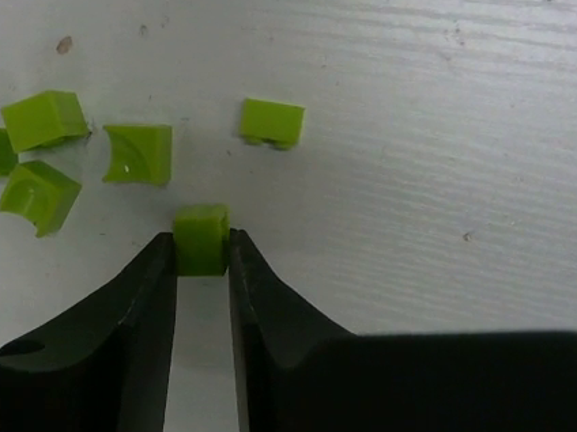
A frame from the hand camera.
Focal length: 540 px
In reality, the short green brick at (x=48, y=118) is 1.4 centimetres wide.
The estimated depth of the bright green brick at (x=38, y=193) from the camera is 15.2 centimetres.
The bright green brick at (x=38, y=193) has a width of 1.9 centimetres.
